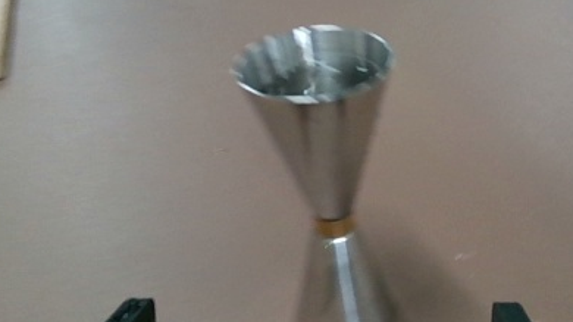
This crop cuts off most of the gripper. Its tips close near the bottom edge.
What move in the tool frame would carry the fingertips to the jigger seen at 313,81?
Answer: 0.6 centimeters to the left; 6.4 centimeters up; 3.7 centimeters forward
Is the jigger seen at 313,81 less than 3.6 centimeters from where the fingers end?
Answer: no
